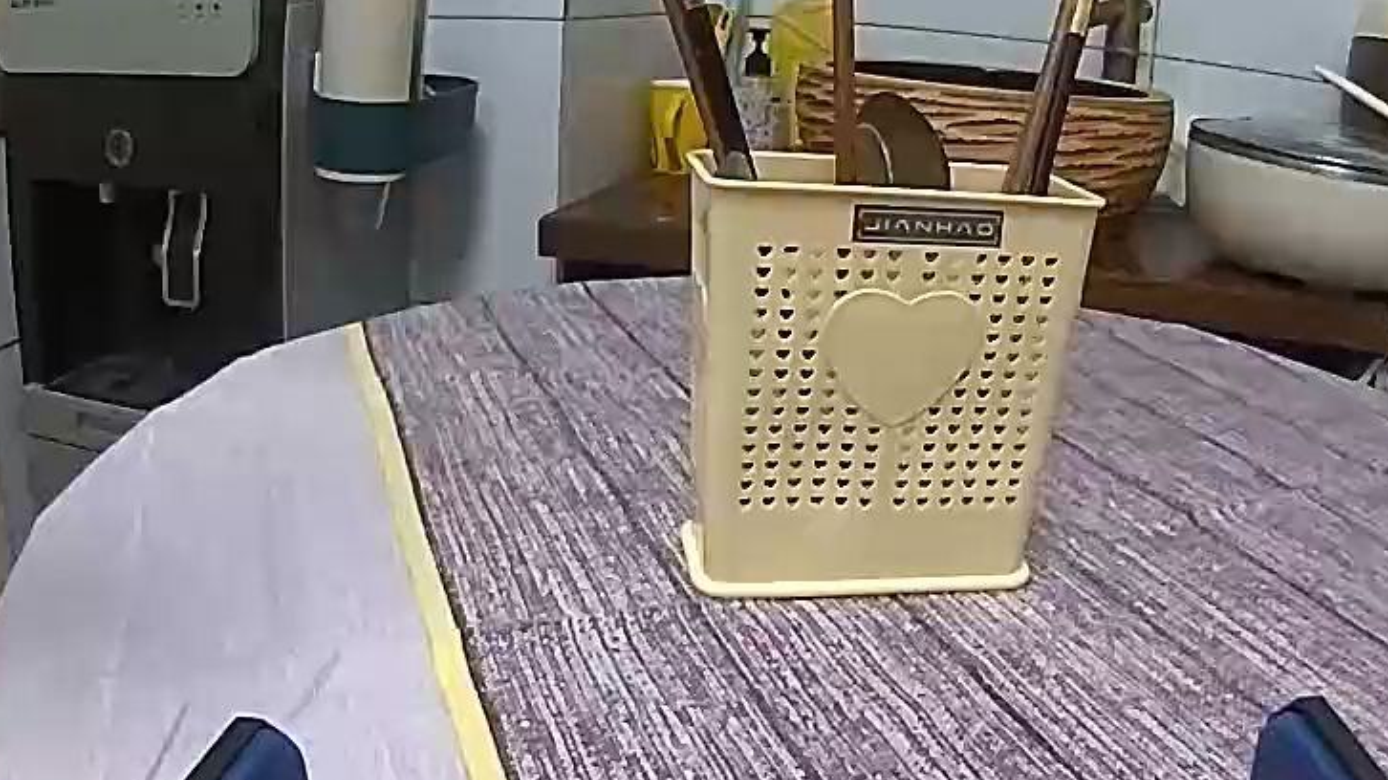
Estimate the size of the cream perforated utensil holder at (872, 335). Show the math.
Real size ≈ 13.4 cm
Opposite edges: (693, 372), (1060, 381)
Apparent size = √((1060 − 693)² + (381 − 372)²) = 367 px
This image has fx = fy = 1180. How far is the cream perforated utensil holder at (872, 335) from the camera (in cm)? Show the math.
Distance = focal length × real size / apparent size = 1180 × 13.4 / 367 = 43.1 cm
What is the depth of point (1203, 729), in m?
0.360
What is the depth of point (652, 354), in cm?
68.8
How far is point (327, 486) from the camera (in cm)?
48.5
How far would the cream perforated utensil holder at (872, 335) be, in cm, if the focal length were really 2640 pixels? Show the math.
Distance = focal length × real size / apparent size = 2640 × 13.4 / 367 = 96.4 cm
